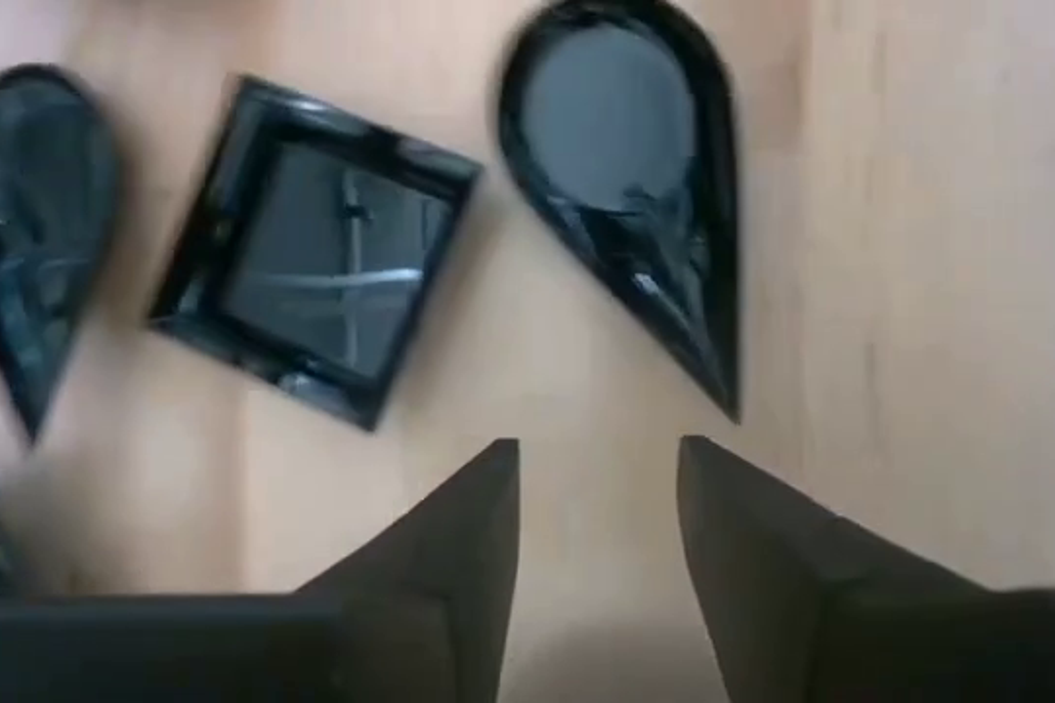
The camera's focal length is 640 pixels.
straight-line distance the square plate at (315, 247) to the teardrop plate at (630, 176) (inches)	3
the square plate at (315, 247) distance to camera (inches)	6
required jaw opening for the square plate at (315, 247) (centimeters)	6
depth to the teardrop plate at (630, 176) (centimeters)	13
